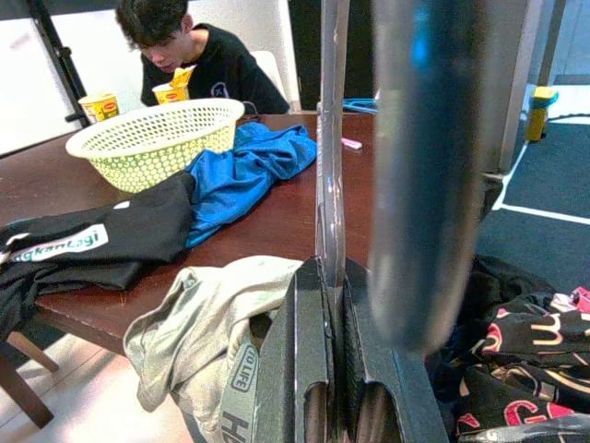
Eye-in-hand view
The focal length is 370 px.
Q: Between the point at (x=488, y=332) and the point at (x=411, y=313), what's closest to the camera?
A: the point at (x=411, y=313)
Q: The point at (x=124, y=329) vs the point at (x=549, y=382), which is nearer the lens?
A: the point at (x=124, y=329)
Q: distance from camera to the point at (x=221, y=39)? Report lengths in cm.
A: 115.1 cm
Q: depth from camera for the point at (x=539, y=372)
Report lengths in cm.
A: 46.0 cm
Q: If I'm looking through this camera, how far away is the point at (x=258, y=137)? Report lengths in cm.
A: 70.0 cm
